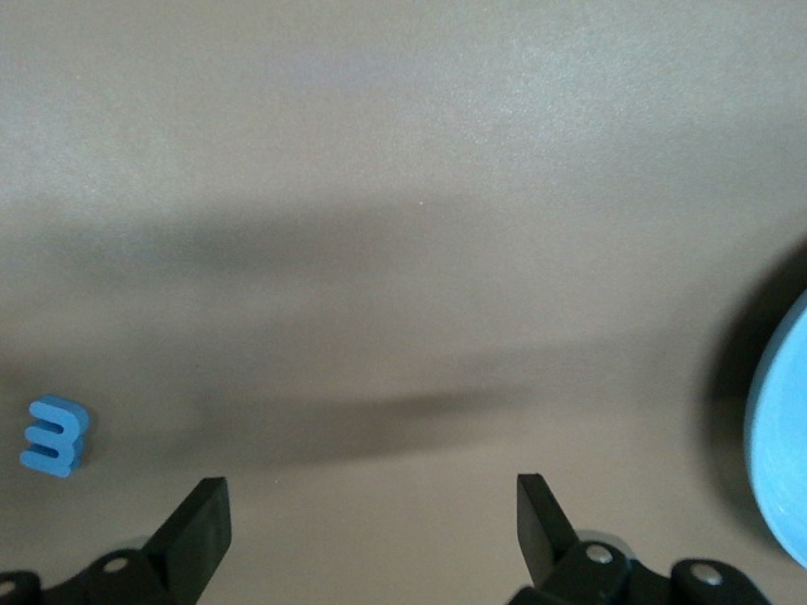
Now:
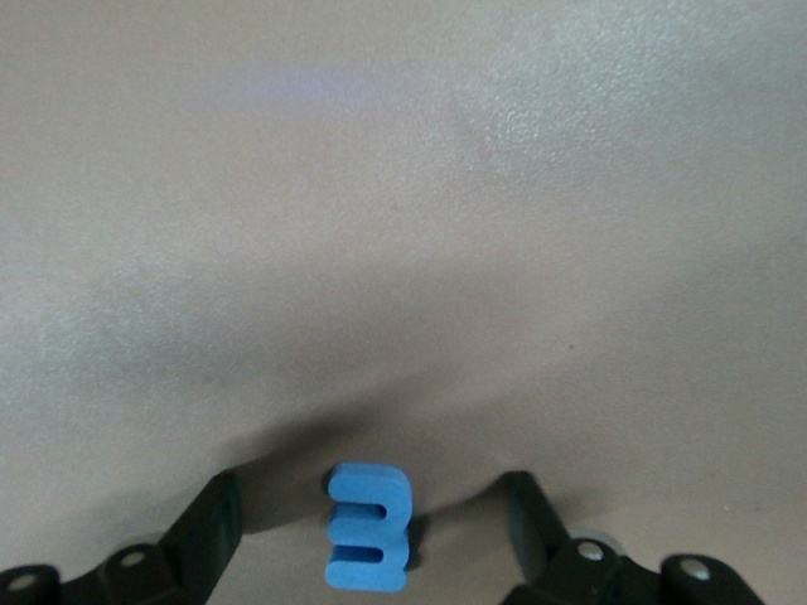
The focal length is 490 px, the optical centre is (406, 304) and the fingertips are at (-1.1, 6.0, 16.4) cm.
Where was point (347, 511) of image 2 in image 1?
[39, 423]
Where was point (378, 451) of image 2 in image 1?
[70, 393]
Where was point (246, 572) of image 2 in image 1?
out of view
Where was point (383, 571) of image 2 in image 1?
[57, 464]
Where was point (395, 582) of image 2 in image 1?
[63, 472]
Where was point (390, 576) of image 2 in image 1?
[60, 467]
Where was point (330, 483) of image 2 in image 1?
[31, 404]
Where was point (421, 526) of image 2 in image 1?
[91, 443]
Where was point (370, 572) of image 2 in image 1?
[48, 462]
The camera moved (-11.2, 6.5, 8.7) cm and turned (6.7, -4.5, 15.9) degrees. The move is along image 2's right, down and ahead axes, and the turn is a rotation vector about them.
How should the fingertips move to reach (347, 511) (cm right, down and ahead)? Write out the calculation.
Match in image 1: (39, 423)
Lens distortion: small
Corrected for the turn = (39, 423) rotated by (-6.7, 4.5, -15.9) degrees = (133, 569)
Parallax in x = 133 − 347 = -214 px
Pixels from centre = 133 − 406 = -273 px
Depth = (focal length × move right − pixels from centre × move ahead) / parallax = (490 × (-11.2) − (-273) × 8.7) / (-214) = (-5488 − (-2375.1)) / (-214) = -3112.9 / (-214) = 14.5 cm
Right of the camera = (x − centre x) × depth / focal length = (347 − 406) × 14.5 / 490 = -1.7 cm
Down from the camera = (y − centre y) × depth / focal length = (511 − 304) × 14.5 / 490 = 6.1 cm
Offset = (right, down, depth) − fingertips = (-1.7, 6.1, 14.5) − (-1.1, 6.0, 16.4) = (-0.6, 0.1, -1.9) cm
Between the fingers? yes
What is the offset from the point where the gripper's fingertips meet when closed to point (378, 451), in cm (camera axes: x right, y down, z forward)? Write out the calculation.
Match in image 1: (70, 393)
Lens distortion: small
Corrected for the turn = (70, 393) rotated by (-6.7, 4.5, -15.9) degrees = (156, 531)
Parallax in x = 156 − 378 = -222 px
Pixels from centre = 156 − 406 = -250 px
Depth = (focal length × move right − pixels from centre × move ahead) / parallax = (490 × (-11.2) − (-250) × 8.7) / (-222) = (-5488 − (-2175)) / (-222) = -3313 / (-222) = 14.9 cm
Right of the camera = (x − centre x) × depth / focal length = (378 − 406) × 14.9 / 490 = -0.9 cm
Down from the camera = (y − centre y) × depth / focal length = (451 − 304) × 14.9 / 490 = 4.5 cm
Offset = (right, down, depth) − fingertips = (-0.9, 4.5, 14.9) − (-1.1, 6.0, 16.4) = (0.2, -1.5, -1.5) cm
Between the fingers? maybe
